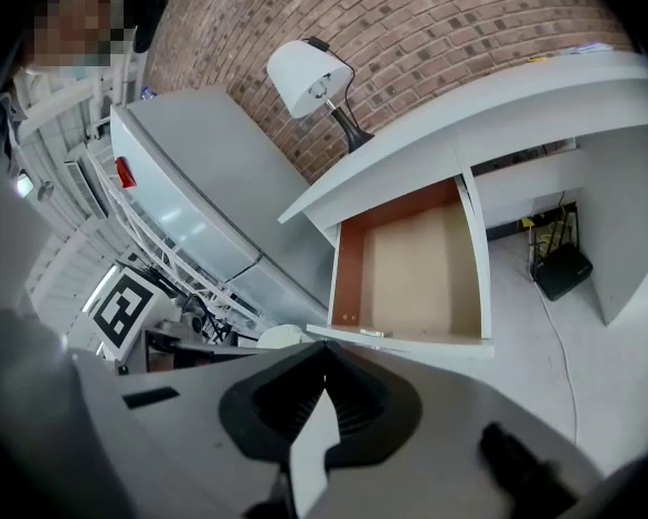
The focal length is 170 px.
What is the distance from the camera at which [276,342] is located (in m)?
0.676

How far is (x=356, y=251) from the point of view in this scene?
450 millimetres

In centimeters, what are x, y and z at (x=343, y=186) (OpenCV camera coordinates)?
(3.6, -13.4, 28.8)

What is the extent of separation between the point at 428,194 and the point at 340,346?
36.5cm

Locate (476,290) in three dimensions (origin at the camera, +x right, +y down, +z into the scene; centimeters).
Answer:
(27.0, 5.7, 23.3)

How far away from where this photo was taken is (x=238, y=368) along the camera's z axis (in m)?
0.064

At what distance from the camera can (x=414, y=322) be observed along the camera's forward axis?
305mm

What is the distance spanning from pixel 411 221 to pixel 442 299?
0.202 metres

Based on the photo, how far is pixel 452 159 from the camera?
17.3cm

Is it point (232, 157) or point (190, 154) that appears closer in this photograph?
point (190, 154)

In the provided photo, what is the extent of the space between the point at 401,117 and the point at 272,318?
4.198 ft

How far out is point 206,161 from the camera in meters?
0.482

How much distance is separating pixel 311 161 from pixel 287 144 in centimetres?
17.0

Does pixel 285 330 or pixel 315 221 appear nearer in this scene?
pixel 315 221

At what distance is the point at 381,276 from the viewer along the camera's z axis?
40.3 centimetres

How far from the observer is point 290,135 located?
749 mm

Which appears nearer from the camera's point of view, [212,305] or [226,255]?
[226,255]

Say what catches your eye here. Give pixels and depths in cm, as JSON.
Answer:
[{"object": "drawer", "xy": [417, 266], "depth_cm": 33.8}]
